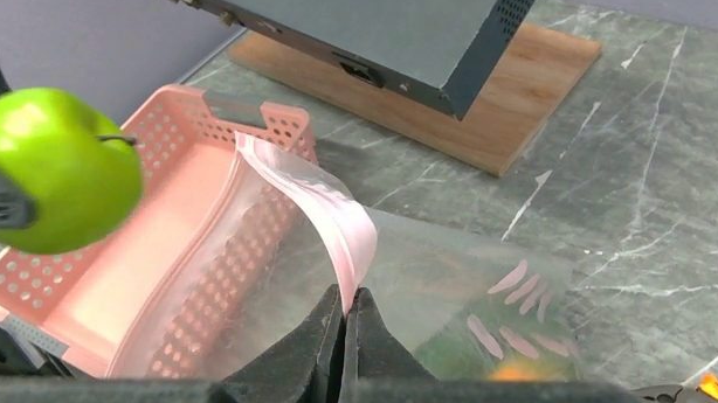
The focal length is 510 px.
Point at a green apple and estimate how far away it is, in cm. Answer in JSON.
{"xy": [47, 139], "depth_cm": 21.8}
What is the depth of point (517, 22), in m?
0.300
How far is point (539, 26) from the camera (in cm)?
62.7
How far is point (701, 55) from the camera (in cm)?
55.2
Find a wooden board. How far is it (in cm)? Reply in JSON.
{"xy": [546, 60], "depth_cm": 58.3}
